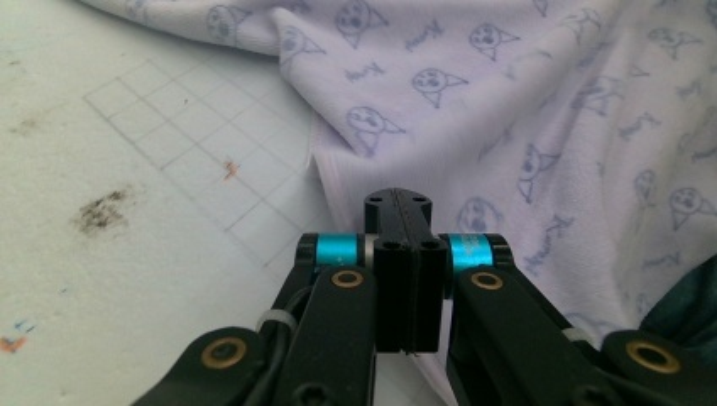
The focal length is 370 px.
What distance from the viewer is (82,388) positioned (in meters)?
0.120

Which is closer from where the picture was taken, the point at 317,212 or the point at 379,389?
the point at 379,389

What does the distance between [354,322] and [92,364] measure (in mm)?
115

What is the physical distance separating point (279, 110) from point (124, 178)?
3.08 inches

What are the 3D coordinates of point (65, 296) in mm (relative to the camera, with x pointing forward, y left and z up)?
(136, 109, -35)

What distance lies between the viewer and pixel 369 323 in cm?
6.0

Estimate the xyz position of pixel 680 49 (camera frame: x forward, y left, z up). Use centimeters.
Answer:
(22.3, -19.7, 9.4)

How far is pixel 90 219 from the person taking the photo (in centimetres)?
15.3

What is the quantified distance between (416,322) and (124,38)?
240 millimetres

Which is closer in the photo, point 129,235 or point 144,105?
point 129,235

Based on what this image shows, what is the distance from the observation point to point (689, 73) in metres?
0.215

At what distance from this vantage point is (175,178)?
0.165m

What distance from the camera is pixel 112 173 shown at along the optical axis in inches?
6.52

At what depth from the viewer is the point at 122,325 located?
0.131 m

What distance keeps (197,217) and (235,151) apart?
0.123 feet

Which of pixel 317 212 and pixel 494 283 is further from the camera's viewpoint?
pixel 317 212

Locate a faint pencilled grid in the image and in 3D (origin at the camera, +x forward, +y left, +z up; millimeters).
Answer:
(203,144), at (176, 74, 28)

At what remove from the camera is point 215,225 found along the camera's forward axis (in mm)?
153
